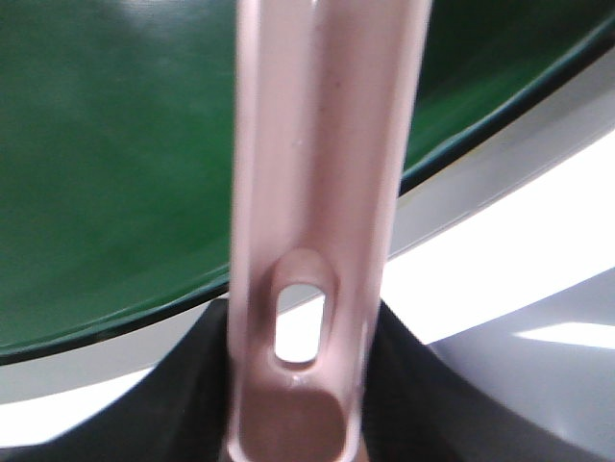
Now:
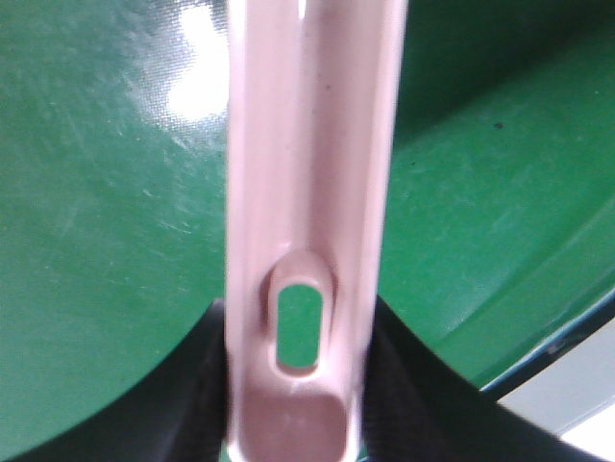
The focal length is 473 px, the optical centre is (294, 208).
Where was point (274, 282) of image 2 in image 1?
moved
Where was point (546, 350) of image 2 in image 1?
[611, 30]
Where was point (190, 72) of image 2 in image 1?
out of view
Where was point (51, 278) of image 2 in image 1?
out of view
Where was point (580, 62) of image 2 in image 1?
out of view
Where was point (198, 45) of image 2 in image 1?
out of view
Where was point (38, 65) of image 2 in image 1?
out of view
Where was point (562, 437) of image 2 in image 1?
out of view
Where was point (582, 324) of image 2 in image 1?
out of view
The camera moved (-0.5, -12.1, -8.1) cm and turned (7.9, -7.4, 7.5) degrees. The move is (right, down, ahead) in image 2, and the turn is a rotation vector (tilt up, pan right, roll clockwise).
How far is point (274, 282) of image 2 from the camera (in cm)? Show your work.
Same point in image 1: it moved, so can't triangulate
Depth by eye ≈ 11.3 cm
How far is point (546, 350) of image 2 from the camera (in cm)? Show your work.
Same point in image 1: (611, 30)
Lens distortion: small
With the camera's turn undone = (611, 30) rotated by (-7.9, 7.4, -7.5) degrees = (665, 43)
Parallax in y = 43 - 350 = -307 px
Pixels from centre = 43 - 208 = -165 px
Depth = (focal length × move down - pixels from centre × move ahead) / parallax = (473 × (-12.1) - (-165) × (-8.1)) / (-307) = (-5723.3 - 1336.5) / (-307) = -7059.8 / (-307) = 23.0 cm
